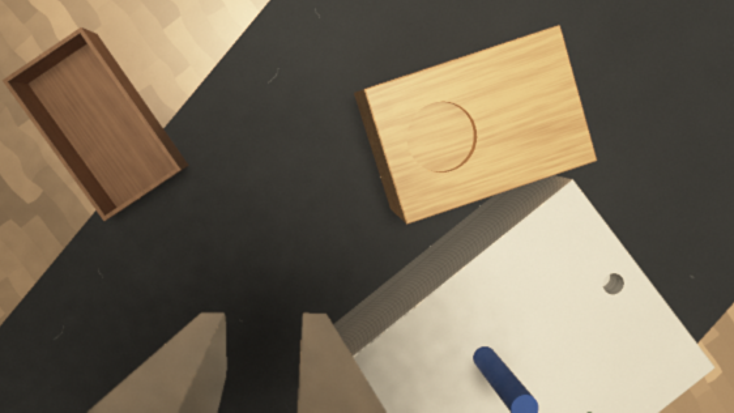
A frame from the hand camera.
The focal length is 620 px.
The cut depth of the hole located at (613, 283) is 0.011m.
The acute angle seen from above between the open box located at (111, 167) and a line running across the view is 57°.
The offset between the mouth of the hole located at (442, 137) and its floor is 0.005m.
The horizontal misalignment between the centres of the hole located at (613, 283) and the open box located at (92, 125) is 0.215m.
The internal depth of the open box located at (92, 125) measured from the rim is 0.019m.
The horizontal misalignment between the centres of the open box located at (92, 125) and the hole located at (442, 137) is 0.139m.
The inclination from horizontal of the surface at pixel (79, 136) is 0°.
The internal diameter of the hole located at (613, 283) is 0.009m.
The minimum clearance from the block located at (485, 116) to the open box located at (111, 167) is 0.080m.
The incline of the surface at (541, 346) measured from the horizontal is 0°.
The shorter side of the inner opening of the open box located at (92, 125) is 0.035m.
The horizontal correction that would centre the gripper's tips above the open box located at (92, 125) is 0.086m.
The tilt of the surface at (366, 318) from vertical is 0°.
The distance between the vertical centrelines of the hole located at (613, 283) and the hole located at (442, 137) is 0.088m.
